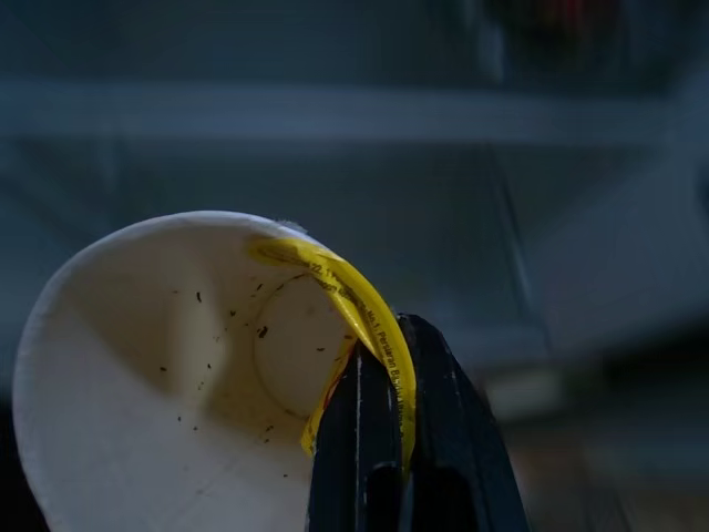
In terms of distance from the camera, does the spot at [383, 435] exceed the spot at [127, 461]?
No
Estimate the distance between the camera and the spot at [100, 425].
Approximately 4.2 inches
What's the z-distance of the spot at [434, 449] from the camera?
Approximately 2.7 inches
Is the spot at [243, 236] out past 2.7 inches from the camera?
Yes
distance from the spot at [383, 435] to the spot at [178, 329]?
Approximately 2.7 inches
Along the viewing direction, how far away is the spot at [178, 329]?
Approximately 4.6 inches
